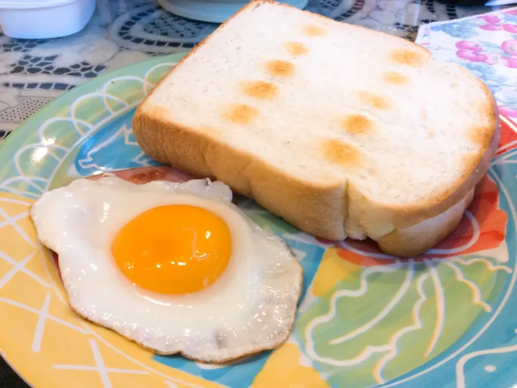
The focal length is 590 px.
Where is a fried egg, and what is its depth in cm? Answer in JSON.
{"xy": [170, 265], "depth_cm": 20.3}
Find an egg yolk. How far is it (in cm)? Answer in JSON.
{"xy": [173, 249], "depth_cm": 20.7}
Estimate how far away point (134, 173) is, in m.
0.247
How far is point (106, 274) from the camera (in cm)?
20.6
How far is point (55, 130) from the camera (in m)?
0.252
